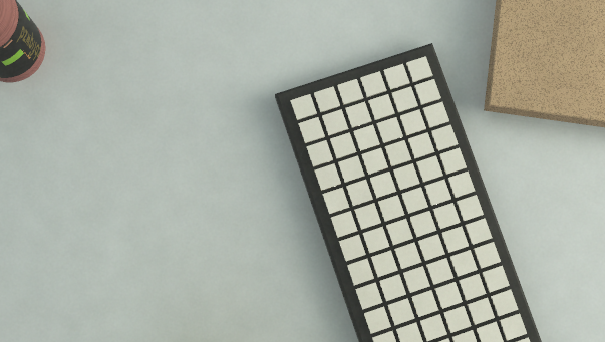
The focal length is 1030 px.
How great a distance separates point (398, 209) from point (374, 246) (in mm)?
34

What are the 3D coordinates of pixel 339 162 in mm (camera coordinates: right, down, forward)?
(28, -6, 787)

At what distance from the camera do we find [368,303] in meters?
0.772

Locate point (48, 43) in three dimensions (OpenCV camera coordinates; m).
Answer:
(-0.198, -0.099, 0.812)

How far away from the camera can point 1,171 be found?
796 mm

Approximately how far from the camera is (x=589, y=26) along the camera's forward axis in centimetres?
80.5

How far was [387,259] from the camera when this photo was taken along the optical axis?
2.550 ft

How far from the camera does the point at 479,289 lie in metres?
0.776

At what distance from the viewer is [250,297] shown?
2.582ft

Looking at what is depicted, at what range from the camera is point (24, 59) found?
772mm

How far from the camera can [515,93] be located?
2.610 ft

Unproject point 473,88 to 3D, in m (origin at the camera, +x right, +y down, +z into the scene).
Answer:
(0.135, -0.065, 0.816)

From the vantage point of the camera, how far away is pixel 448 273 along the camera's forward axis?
2.548 ft

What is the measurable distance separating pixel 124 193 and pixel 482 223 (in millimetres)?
274
